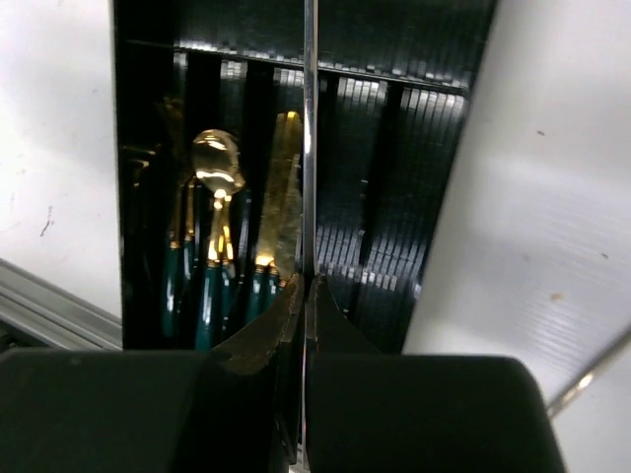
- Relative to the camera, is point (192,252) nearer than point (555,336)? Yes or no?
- No.
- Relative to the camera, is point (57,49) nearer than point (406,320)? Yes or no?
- No.
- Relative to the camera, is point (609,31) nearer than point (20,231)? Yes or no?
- Yes.
